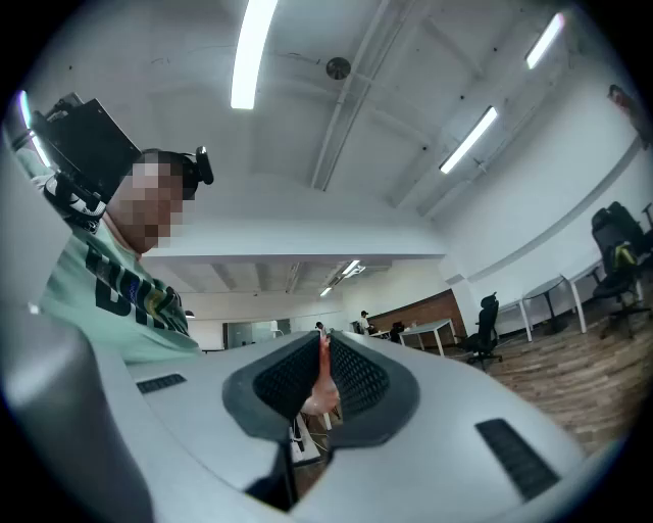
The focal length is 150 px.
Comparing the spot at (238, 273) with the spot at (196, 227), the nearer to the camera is the spot at (196, 227).
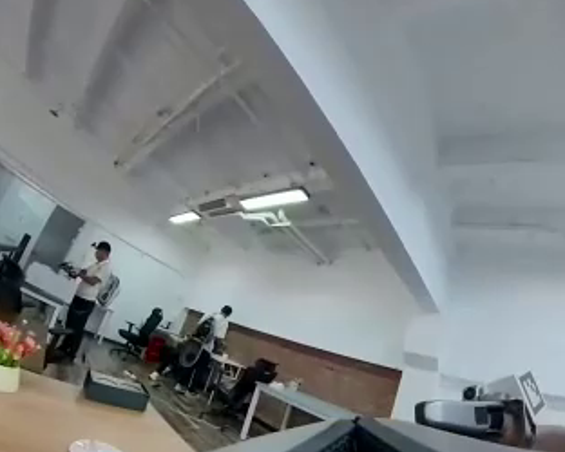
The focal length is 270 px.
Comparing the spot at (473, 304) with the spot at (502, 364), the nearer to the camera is the spot at (502, 364).
